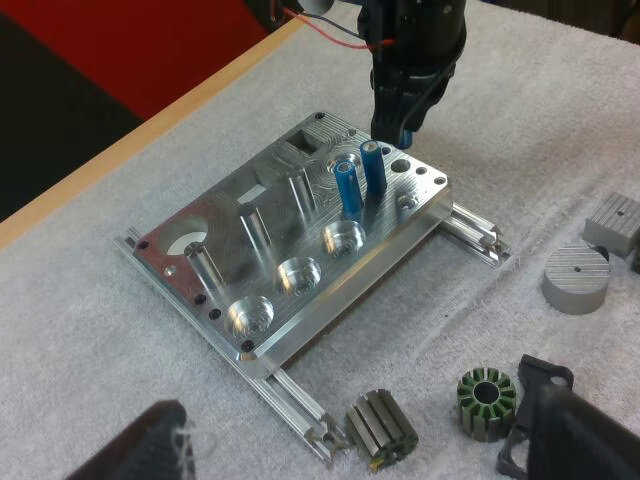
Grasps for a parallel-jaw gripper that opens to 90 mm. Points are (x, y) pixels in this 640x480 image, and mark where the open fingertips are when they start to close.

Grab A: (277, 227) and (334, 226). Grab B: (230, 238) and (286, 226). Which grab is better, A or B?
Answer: B

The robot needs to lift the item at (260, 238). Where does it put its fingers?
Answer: [[237, 242], [277, 225]]

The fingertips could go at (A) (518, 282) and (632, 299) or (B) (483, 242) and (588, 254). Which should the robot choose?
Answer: A

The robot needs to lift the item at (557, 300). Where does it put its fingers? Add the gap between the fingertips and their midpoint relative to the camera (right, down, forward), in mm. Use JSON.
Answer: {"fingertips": [[530, 277], [621, 293]], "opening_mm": 70, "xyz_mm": [198, 28, 503]}

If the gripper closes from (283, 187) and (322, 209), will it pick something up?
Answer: Yes

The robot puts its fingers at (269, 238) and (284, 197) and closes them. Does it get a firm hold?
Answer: No

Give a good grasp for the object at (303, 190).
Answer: [[290, 191], [315, 205]]

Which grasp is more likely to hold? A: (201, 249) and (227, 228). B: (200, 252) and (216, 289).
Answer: B

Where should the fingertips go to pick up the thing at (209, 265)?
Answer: [[185, 283], [227, 260]]

